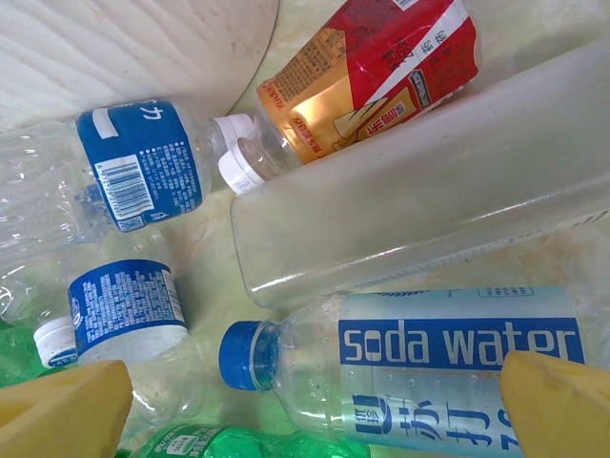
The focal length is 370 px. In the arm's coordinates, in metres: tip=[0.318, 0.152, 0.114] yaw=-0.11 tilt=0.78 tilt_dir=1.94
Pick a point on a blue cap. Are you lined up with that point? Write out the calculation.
Blue cap: pixel (235, 345)
Going straight down, the gripper lands at: (367, 358)
Gap right in the picture ≈ -0.067 m
Gap up in the picture ≈ 0.004 m
Picture right, in the arm's axes = (cos(yaw), sin(yaw)) = (cos(-0.11), sin(-0.11)) = (0.994, -0.110)
Picture up, in the arm's axes = (-sin(yaw), cos(yaw)) = (0.110, 0.994)
Move = gap right × picture right + gap up × picture up = -0.067 × (0.994, -0.110) + 0.004 × (0.110, 0.994) = (-0.066, 0.011) m
Target = tip + move = (0.318, 0.152) + (-0.066, 0.011) = (0.252, 0.163) m
Distance to move = √((-0.066)² + 0.011²) = 0.067 m
Lined up (within 0.02 m)? 0.067 ≥ 0.02, so no
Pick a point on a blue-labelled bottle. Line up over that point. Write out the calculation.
Blue-labelled bottle: pixel (126, 167)
Going straight down, the gripper lands at: (367, 358)
Gap right in the picture ≈ -0.104 m
Gap up in the picture ≈ 0.086 m
Picture right, in the arm's axes = (cos(yaw), sin(yaw)) = (cos(-0.11), sin(-0.11)) = (0.994, -0.110)
Picture up, in the arm's axes = (-sin(yaw), cos(yaw)) = (0.110, 0.994)
Move = gap right × picture right + gap up × picture up = -0.104 × (0.994, -0.110) + 0.086 × (0.110, 0.994) = (-0.094, 0.097) m
Target = tip + move = (0.318, 0.152) + (-0.094, 0.097) = (0.224, 0.249) m
Distance to move = √((-0.094)² + 0.097²) = 0.135 m
Lined up to begin with (within 0.02 m)? 0.135 ≥ 0.02, so no
